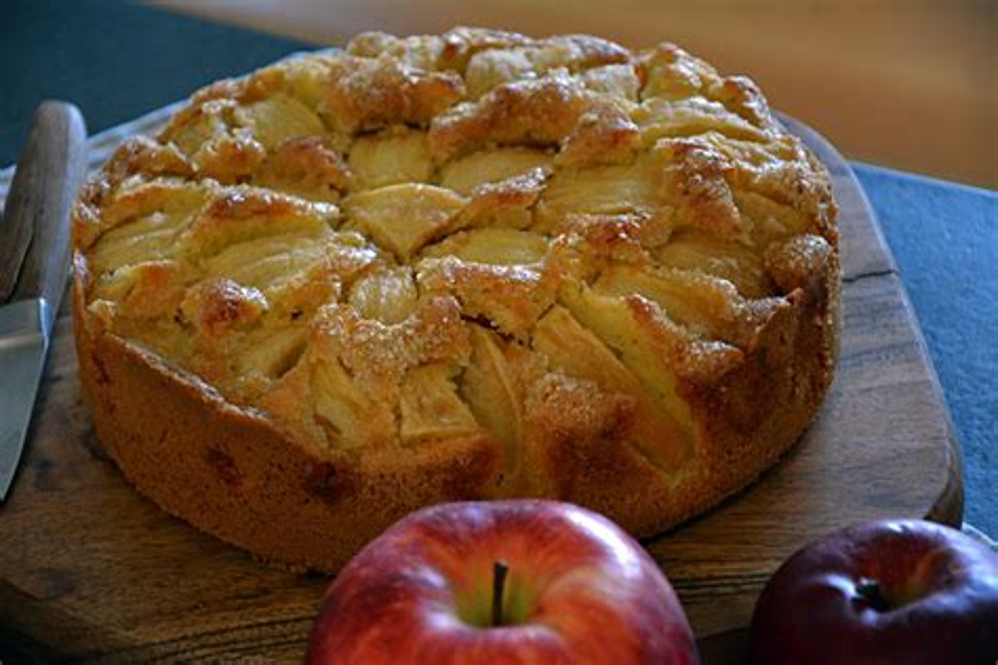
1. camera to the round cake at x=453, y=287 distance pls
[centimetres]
About 69.4 cm
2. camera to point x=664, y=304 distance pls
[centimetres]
About 70.2 cm
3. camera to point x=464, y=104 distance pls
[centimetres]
About 78.0 cm
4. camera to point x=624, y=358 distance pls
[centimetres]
About 69.3 cm
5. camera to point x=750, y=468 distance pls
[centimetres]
About 71.3 cm
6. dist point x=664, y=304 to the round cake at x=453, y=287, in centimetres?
About 6.5 cm
